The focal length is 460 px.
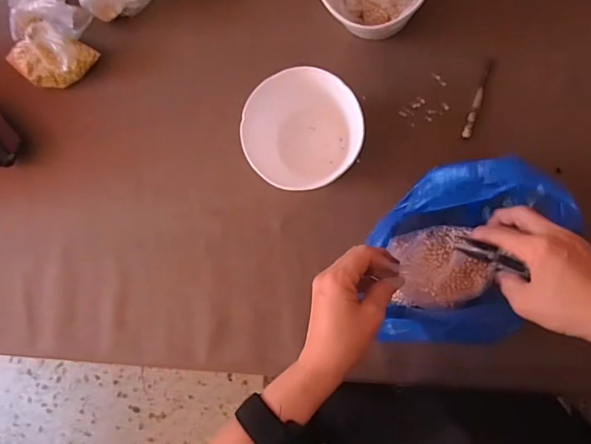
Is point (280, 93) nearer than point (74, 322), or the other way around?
point (280, 93)

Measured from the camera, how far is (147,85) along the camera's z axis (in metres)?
0.594

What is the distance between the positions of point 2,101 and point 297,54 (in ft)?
1.319

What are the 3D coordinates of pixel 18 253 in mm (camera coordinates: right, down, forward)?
(-361, 41, 616)

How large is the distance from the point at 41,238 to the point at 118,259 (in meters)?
0.110

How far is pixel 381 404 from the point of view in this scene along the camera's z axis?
1.713 ft

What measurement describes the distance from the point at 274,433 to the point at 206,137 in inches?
14.40

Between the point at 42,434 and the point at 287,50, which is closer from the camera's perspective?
the point at 287,50

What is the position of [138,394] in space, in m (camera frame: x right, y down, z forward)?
(-0.436, 0.479, 1.299)

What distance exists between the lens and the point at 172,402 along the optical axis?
127.2 centimetres

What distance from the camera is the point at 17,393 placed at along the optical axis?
138.2 centimetres

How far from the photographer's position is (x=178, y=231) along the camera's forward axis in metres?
0.573

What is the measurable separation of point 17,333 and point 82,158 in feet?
0.786

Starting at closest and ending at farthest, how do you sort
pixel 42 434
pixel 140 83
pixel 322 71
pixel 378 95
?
pixel 322 71 < pixel 378 95 < pixel 140 83 < pixel 42 434

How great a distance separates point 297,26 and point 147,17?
0.645 feet

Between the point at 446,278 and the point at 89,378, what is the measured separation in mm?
1200

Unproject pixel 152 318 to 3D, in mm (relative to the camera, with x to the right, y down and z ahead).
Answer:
(-176, 119, 575)

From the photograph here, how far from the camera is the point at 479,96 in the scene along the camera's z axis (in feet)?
1.681

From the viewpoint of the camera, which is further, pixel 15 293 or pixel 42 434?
pixel 42 434

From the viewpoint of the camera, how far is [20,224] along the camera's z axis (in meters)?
0.615

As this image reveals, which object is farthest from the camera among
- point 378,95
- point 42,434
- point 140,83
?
point 42,434

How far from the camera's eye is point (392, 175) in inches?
21.34

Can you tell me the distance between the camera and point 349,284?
0.359 m
